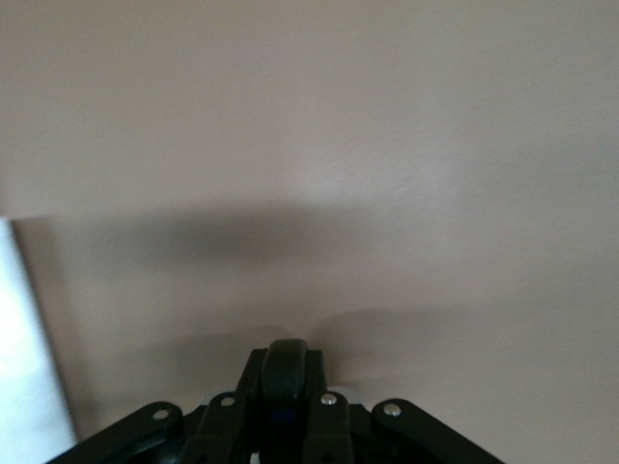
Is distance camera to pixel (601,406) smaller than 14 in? yes
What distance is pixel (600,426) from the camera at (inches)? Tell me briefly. The picture puts pixel (600,426) at a depth of 7.3 in.
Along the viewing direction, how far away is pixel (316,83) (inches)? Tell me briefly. Pixel (316,83) lies at roughly 7.1 in from the camera.
